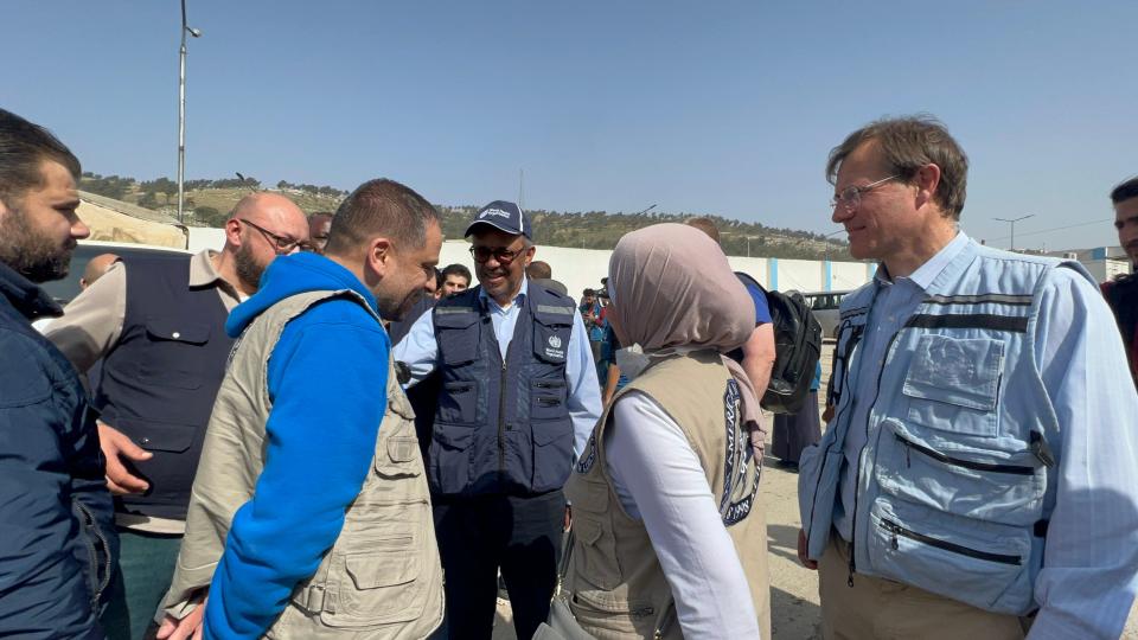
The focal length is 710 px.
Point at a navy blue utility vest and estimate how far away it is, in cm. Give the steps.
Pixel: (164, 379)
Endpoints: (159, 517), (171, 261)
Size in pixels = sqrt((171 - 159)**2 + (517 - 261)**2) = 256 px
True size ~ 61.2 cm
Depth = focal length * true size / size in pixels = 710 * 61.2 / 256 = 169.7 cm
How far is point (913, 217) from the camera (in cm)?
148.7
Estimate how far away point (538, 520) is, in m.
1.94
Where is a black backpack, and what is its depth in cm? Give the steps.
Pixel: (788, 349)
Endpoints: (785, 293), (794, 413)
Size in pixels = sqrt((794 - 785)**2 + (413 - 293)**2) = 120 px
True size ~ 38.6 cm
Depth = focal length * true size / size in pixels = 710 * 38.6 / 120 = 228.4 cm
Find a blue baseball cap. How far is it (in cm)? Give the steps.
Pixel: (504, 219)
Endpoints: (474, 216), (532, 224)
Size in pixels = sqrt((532 - 474)**2 + (224 - 216)**2) = 59 px
True size ~ 17.2 cm
Depth = focal length * true size / size in pixels = 710 * 17.2 / 59 = 207.0 cm
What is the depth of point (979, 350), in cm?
132.2
